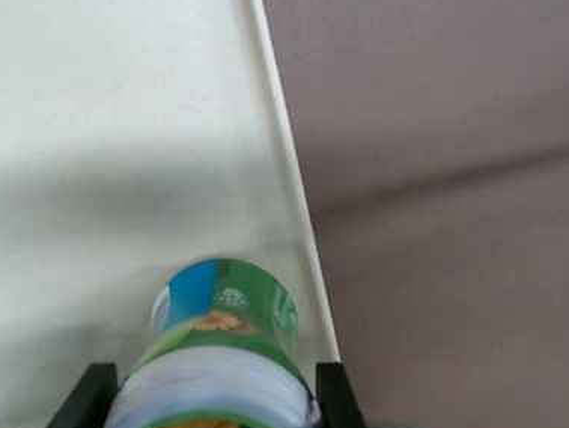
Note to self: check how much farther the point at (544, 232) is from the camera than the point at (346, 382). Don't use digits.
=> Nine centimetres
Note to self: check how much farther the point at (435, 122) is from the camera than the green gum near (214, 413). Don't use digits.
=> Nine centimetres
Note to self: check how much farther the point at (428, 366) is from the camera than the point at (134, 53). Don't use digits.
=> Five centimetres
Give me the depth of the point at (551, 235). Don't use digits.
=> Twenty-three centimetres
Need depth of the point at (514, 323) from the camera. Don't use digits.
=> Twenty-four centimetres
